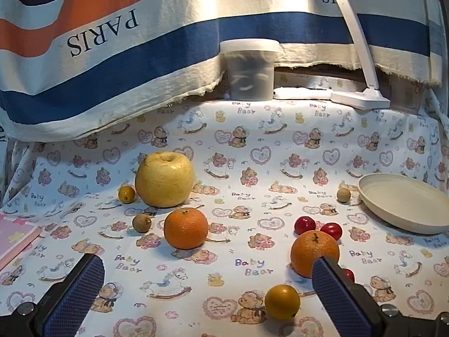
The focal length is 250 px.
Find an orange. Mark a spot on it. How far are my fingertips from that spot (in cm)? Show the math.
Where the fingertips would meet: at (205, 249), depth ≈ 13.1 cm
Orange: at (186, 229), depth ≈ 25.6 cm
Forward = object depth - fingertip depth = 25.6 - 13.1 = 12.5 cm
Right of the fingertips ≈ -2.1 cm
Down from the fingertips ≈ 1.1 cm
Total distance = √(forward² + right² + down²) = √(12.5² + (-2.1)² + 1.1²) = 12.7 cm
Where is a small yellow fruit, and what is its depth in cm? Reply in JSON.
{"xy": [281, 299], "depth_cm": 16.6}
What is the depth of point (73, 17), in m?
0.275
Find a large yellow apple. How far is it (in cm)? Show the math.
Location: (166, 174)
Edges: (135, 179), (194, 179)
Size in pixels = 194 - 135 = 59 px
True size ≈ 8.7 cm
Distance = focal length × true size / size in pixels = 250 × 8.7 / 59 = 36.9 cm
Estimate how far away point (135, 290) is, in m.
0.210
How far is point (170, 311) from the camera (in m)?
0.188
